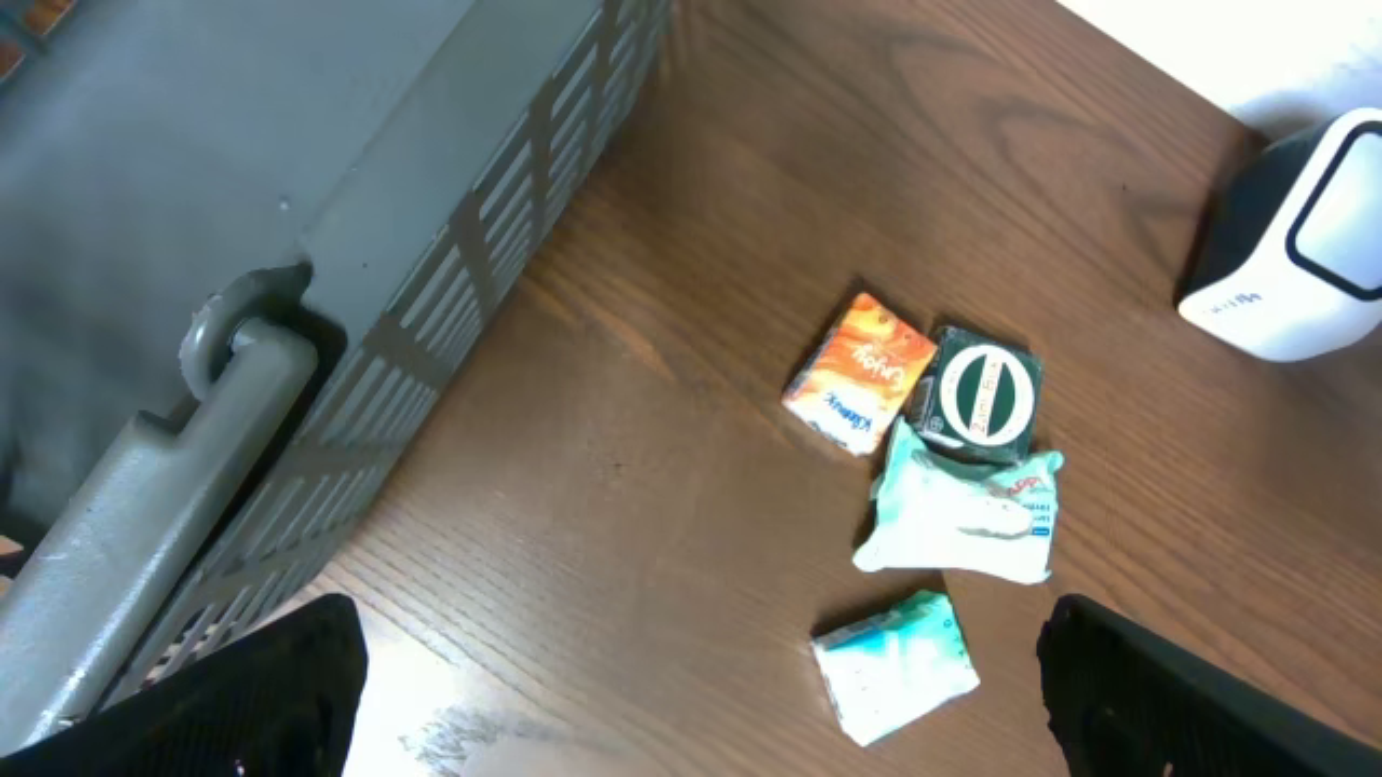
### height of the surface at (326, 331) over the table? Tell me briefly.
Measured up from the table, the surface at (326, 331) is at 10.5 inches.

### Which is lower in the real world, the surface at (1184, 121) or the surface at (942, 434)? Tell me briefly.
The one that's lower is the surface at (1184, 121).

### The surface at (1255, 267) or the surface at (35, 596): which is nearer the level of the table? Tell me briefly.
The one that's lower is the surface at (1255, 267).

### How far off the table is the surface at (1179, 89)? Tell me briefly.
Relative to the table, the height of the surface at (1179, 89) is 0.0 inches.

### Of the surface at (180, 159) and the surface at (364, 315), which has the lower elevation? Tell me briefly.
The one that's lower is the surface at (180, 159).

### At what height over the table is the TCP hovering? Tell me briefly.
The tool tip's height over the table is 11.0 inches.

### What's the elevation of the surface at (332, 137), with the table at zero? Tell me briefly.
Measured up from the table, the surface at (332, 137) is at 0.7 inches.

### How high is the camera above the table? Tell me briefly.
The lens's height over the table is 14.8 inches.

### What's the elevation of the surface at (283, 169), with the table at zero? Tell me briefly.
Relative to the table, the height of the surface at (283, 169) is 0.7 inches.

